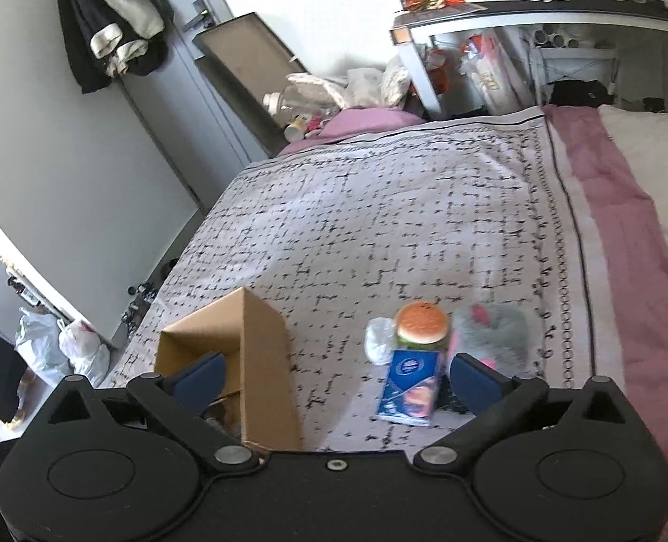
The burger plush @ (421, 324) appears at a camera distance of 34 cm.
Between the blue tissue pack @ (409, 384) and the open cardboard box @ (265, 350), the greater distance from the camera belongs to the open cardboard box.
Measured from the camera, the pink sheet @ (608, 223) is 35 cm away.
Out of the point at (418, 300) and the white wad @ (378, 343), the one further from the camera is the point at (418, 300).
